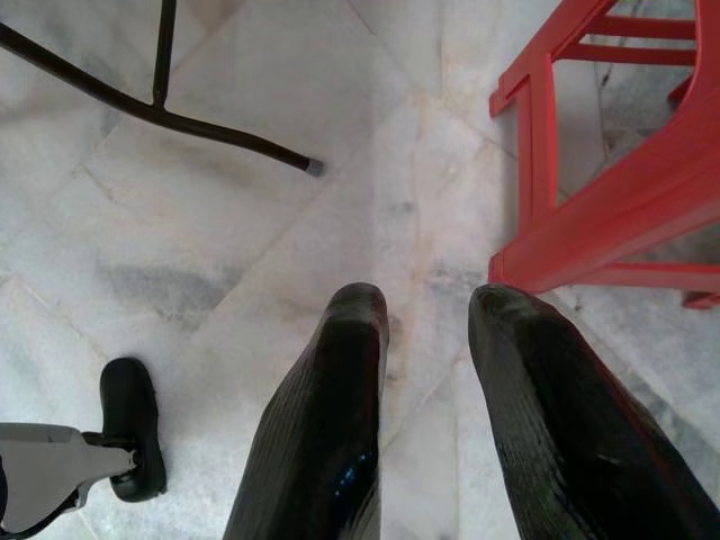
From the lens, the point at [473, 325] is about 104 mm away.
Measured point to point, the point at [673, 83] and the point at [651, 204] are 523 mm apart.
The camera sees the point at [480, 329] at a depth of 95 mm.
